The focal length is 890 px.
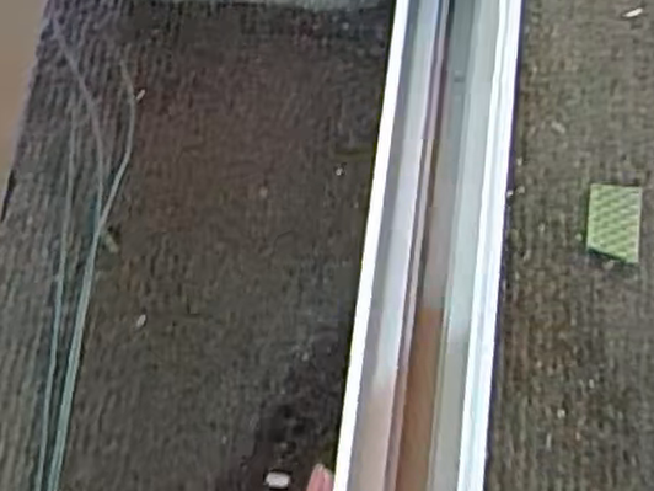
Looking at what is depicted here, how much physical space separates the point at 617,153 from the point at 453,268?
0.248 feet

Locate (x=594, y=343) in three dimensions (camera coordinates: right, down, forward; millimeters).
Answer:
(81, 30, 269)

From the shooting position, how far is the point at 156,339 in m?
0.281

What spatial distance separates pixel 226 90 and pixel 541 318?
0.430ft

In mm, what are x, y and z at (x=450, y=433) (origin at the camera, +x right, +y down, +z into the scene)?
(33, 50, 241)

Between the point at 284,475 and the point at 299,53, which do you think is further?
the point at 299,53

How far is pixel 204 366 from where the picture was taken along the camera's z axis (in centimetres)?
27.6

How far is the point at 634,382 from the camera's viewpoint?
0.865ft

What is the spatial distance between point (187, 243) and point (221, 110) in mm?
49

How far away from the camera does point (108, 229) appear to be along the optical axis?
0.968 feet

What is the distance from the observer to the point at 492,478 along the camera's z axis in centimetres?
25.9

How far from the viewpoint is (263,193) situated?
29.5 cm

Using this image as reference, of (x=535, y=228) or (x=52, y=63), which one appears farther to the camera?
(x=52, y=63)

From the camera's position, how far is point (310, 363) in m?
0.273

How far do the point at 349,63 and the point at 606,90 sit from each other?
0.087m

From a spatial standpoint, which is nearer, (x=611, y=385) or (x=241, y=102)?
(x=611, y=385)

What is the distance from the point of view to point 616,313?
0.270m

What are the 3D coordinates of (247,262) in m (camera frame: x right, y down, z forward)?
(-0.025, 0.005, 0.286)

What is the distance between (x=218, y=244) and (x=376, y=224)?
0.056 metres

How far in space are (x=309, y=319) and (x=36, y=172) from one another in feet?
0.353

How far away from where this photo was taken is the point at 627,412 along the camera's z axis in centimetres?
26.1
